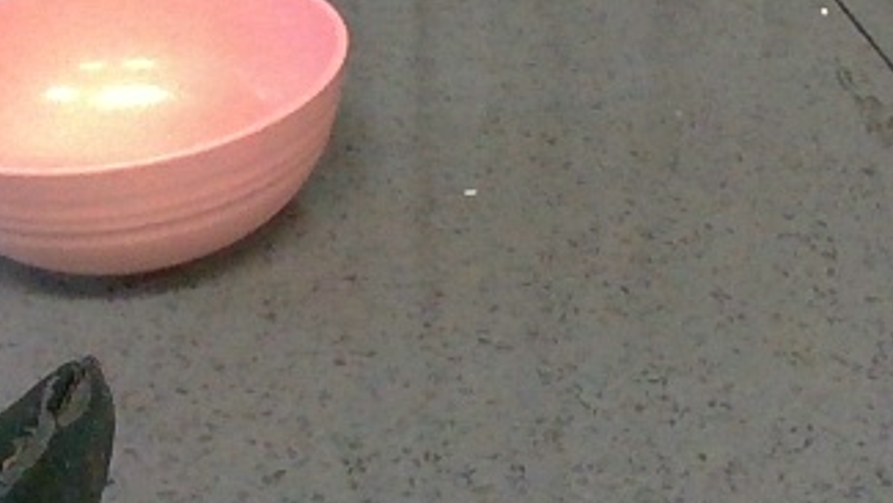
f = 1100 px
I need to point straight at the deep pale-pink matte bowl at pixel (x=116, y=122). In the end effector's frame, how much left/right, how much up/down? Left: 0.123 m; down: 0.123 m.
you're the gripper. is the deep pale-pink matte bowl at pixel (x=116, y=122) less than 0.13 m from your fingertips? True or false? False.
